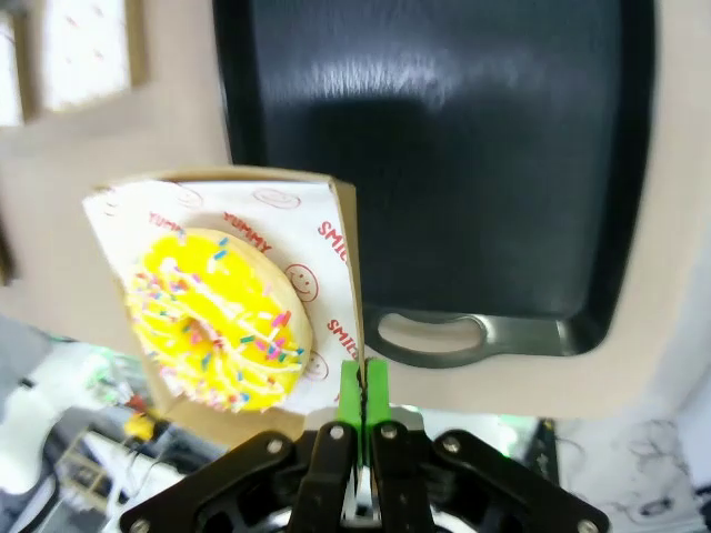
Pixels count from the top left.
The range from the camera to the box seen at x=348, y=239 is 12.9 centimeters.
The range from the camera to the yellow donut seen at x=217, y=322 is 13.4 centimeters.
The range from the camera to the spot at pixel x=587, y=253 is 26.8 centimeters.
The range from the camera to the spot at pixel x=237, y=187 is 12.5 centimeters.
The range from the camera to the spot at pixel x=678, y=453 is 149.9 centimeters.
The range from the camera to the spot at pixel x=186, y=450 is 81.8 centimeters.
